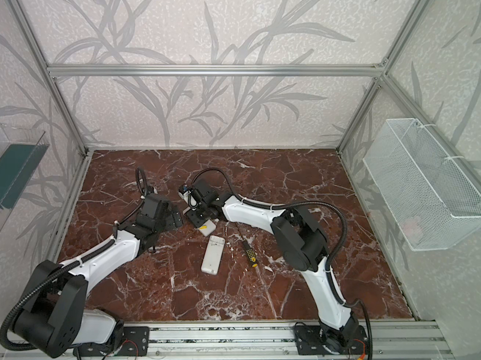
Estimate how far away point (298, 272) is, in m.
0.89
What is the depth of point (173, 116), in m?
1.16
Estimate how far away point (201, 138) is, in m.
1.26
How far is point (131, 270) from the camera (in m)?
0.90
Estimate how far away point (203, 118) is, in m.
1.17
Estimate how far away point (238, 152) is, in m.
1.25
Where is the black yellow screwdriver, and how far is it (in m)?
(252, 256), 0.895 m
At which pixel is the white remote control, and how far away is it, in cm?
(214, 253), 91.9 cm
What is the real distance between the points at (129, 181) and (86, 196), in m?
0.18
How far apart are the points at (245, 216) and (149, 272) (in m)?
0.41
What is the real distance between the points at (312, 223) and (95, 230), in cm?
75.1
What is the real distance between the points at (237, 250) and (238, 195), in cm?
29.0
